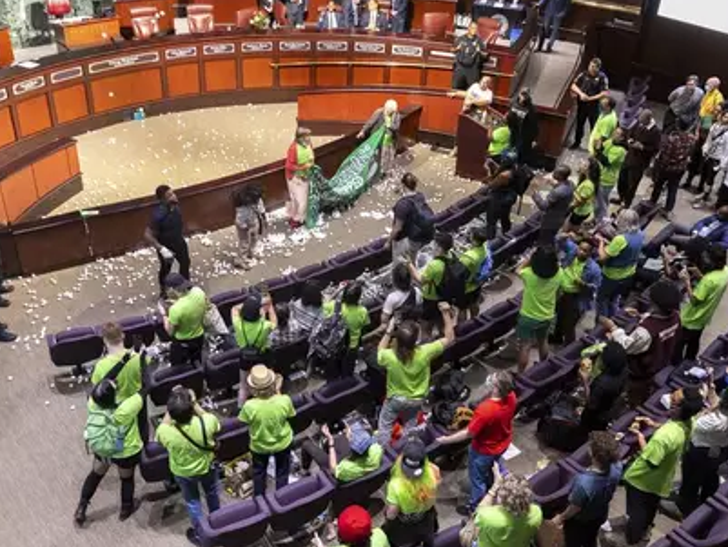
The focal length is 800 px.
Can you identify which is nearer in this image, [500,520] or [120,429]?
[500,520]

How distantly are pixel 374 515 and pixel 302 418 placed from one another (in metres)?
1.02

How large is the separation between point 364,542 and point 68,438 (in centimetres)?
370

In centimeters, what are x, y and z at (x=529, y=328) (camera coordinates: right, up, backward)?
(163, -54, -792)

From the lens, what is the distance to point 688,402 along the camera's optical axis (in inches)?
230

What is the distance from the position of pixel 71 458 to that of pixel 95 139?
7.95 metres

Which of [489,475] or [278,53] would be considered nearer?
[489,475]

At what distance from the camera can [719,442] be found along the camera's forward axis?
6.25m

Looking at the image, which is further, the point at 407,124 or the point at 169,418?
the point at 407,124

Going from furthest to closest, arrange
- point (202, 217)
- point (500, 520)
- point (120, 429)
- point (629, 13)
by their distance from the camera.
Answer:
point (629, 13)
point (202, 217)
point (120, 429)
point (500, 520)

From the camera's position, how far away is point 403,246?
921 centimetres

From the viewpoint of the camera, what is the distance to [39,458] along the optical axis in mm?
7147

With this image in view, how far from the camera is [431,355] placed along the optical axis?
6521 millimetres

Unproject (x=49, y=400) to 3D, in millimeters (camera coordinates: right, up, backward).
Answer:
(-3087, -1248, -7823)

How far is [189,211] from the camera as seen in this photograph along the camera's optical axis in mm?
10614

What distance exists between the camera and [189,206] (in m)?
10.6

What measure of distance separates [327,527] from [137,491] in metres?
1.71

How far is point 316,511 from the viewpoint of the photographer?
240 inches

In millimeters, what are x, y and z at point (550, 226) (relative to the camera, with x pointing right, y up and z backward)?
(2173, 549, -9345)

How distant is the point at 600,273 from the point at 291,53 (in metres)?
8.83

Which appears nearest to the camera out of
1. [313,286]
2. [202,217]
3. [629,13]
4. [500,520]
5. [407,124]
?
[500,520]

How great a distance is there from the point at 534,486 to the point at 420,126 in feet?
30.0

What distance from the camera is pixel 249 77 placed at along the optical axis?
1529 centimetres
